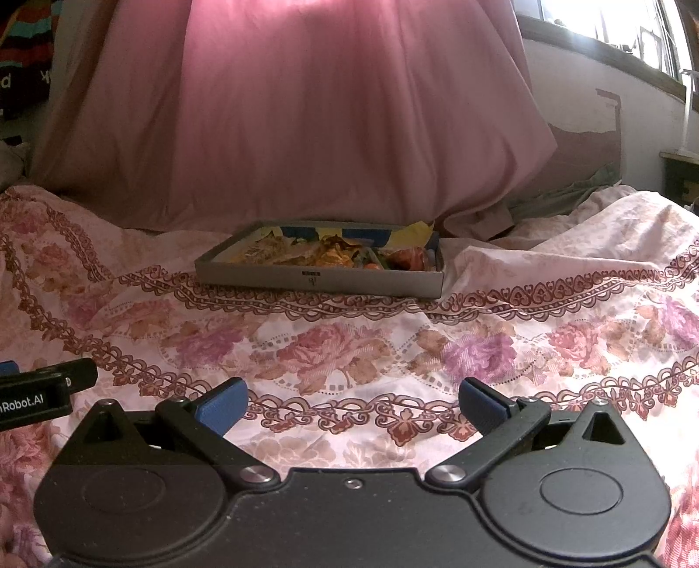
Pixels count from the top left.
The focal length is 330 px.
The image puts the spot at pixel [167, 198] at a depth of 75.3 cm.
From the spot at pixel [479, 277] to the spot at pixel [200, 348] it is 35.6 cm.
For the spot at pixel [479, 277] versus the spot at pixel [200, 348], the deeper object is the spot at pixel [479, 277].
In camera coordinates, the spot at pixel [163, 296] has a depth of 43.2 cm.
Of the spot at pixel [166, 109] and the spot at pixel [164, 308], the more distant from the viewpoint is the spot at pixel [166, 109].
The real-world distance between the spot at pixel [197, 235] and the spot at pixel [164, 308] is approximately 24.6 cm.
